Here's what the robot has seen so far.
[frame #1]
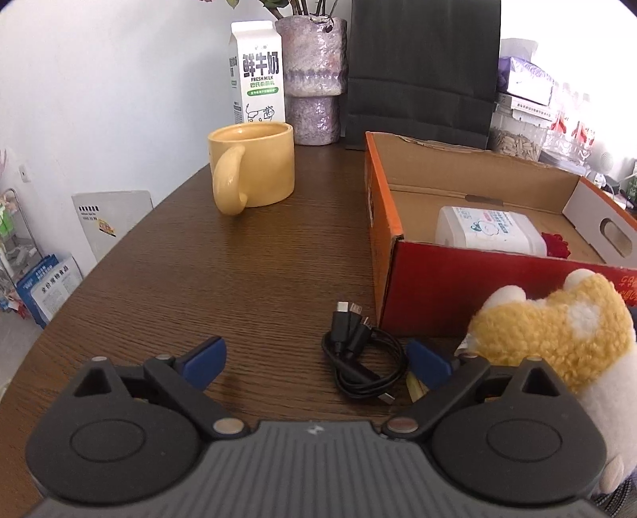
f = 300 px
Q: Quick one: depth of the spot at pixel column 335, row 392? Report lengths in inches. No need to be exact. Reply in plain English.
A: It's 6 inches away.
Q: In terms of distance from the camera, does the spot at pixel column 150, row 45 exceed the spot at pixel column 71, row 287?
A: No
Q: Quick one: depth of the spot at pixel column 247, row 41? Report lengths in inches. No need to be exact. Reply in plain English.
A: It's roughly 14 inches from the lens.
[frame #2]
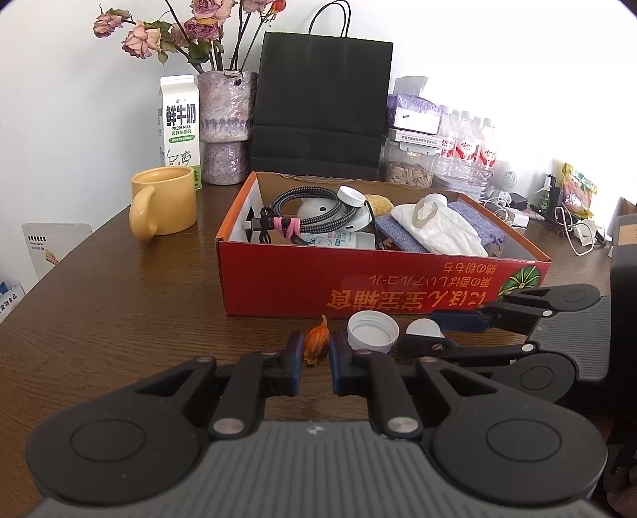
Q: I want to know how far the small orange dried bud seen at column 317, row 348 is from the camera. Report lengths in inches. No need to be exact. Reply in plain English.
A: That's 6 inches.
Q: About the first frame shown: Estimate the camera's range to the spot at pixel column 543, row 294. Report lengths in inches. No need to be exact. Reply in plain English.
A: The camera is 6 inches from the spot at pixel column 543, row 294.
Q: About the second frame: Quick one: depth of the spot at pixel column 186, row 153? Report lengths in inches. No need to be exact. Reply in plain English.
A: The spot at pixel column 186, row 153 sits about 20 inches away.
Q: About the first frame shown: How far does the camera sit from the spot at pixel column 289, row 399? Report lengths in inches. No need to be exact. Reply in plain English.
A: Around 6 inches.
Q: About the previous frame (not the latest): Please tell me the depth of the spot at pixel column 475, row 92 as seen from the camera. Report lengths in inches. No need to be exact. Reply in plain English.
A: Maybe 15 inches.
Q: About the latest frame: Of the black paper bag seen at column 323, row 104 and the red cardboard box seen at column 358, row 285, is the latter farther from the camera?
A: No
